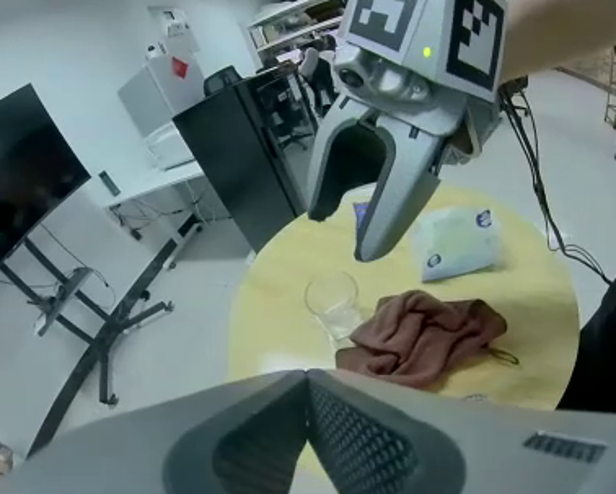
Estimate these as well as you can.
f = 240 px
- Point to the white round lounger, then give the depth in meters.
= not visible
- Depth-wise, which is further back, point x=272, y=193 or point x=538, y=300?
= point x=272, y=193
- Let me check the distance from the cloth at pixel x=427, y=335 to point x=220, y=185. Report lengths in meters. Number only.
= 1.5
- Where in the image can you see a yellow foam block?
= not in frame
